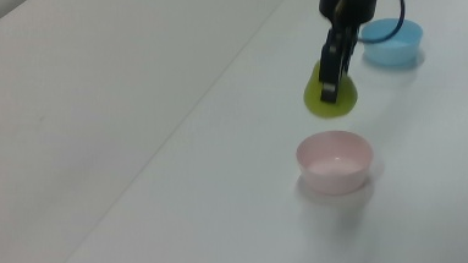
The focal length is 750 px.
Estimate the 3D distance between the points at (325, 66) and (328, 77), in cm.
2.2
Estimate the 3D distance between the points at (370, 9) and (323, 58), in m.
0.087
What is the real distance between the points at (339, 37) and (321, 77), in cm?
5.8
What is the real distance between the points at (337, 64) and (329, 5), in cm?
7.5
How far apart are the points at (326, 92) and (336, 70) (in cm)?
5.7
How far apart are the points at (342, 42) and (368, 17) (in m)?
0.045
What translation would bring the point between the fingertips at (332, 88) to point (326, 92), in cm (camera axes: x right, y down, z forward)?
-1.1, 0.9, -4.7
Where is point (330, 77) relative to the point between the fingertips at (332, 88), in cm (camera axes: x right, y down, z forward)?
-0.8, -0.9, -7.8
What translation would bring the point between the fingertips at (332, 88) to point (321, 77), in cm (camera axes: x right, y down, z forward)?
-1.9, -0.9, -7.7
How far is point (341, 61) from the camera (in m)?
0.994
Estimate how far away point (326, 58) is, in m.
0.958
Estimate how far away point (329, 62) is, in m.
0.967
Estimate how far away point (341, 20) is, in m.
0.953
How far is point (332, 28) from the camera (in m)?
0.965
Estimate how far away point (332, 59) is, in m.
0.956
